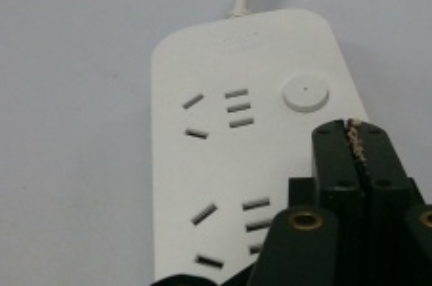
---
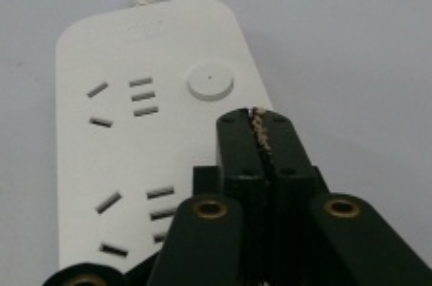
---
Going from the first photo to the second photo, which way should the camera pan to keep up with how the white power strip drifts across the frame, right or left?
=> left
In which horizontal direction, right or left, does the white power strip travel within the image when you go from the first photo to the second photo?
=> left
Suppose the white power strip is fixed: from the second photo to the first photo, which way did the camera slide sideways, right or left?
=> left
